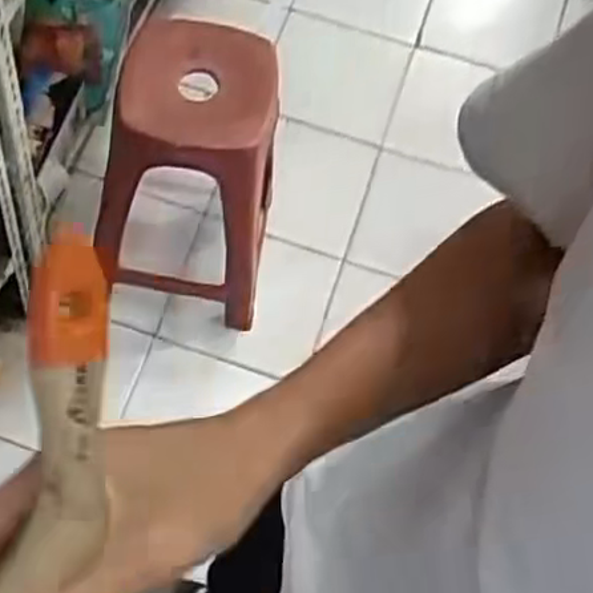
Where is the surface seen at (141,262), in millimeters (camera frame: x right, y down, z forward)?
(-343, -73, 1859)

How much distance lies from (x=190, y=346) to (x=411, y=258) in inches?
20.13

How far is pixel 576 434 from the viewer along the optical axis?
0.314m

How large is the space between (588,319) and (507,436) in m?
0.049

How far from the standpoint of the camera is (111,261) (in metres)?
1.449

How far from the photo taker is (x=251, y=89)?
1.420 metres

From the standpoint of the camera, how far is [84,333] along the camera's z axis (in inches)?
10.95

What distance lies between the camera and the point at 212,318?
66.50 inches

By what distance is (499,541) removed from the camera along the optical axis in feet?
1.053

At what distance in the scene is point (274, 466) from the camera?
0.350 meters

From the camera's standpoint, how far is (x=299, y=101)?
1.951 meters

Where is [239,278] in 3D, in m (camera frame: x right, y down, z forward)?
(-0.117, -0.032, 1.685)

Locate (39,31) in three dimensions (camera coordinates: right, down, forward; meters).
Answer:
(-0.442, -0.450, 1.453)

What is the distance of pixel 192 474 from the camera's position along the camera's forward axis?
12.95 inches
